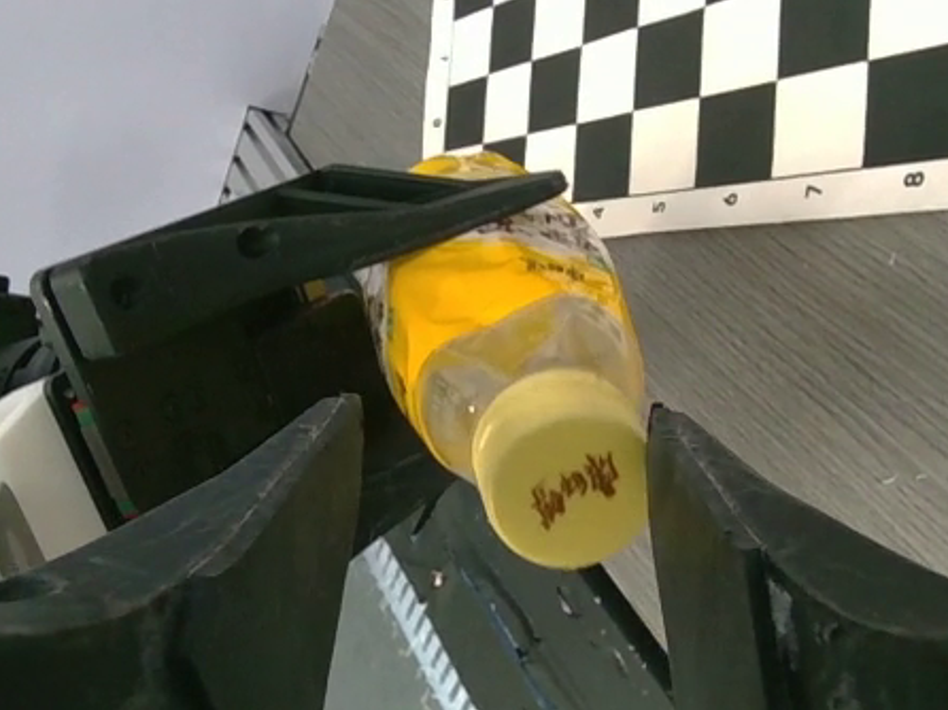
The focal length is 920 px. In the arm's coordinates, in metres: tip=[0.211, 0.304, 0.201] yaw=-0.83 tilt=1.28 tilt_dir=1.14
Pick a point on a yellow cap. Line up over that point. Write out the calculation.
Yellow cap: at (560, 432)
Going straight down, the gripper lands at: (515, 422)
Offset right in the image ≈ 0.005 m
Offset up in the image ≈ -0.002 m
Image right, in the arm's axes = (cos(yaw), sin(yaw)) = (cos(-0.83), sin(-0.83)) = (0.675, -0.738)
Image up, in the arm's axes = (-sin(yaw), cos(yaw)) = (0.738, 0.675)
Move = offset right × image right + offset up × image up = 0.005 × (0.675, -0.738) + (-0.002) × (0.738, 0.675) = (0.002, -0.005) m
New position = tip + move = (0.211, 0.304) + (0.002, -0.005) = (0.213, 0.299) m
Distance to move = √(0.002² + (-0.005)²) = 0.005 m
Lined up before the move (within 0.02 m)? 0.005 < 0.02, so yes
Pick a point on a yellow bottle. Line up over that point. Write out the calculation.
Yellow bottle: at (496, 309)
Going straight down, the gripper lands at: (515, 422)
Offset right in the image ≈ -0.034 m
Offset up in the image ≈ 0.027 m
Image right, in the arm's axes = (cos(yaw), sin(yaw)) = (cos(-0.83), sin(-0.83)) = (0.675, -0.738)
Image up, in the arm's axes = (-sin(yaw), cos(yaw)) = (0.738, 0.675)
Move = offset right × image right + offset up × image up = -0.034 × (0.675, -0.738) + 0.027 × (0.738, 0.675) = (-0.003, 0.043) m
New position = tip + move = (0.211, 0.304) + (-0.003, 0.043) = (0.208, 0.347) m
Distance to move = √((-0.003)² + 0.043²) = 0.043 m
Lined up before the move (within 0.02 m)? 0.043 ≥ 0.02, so no
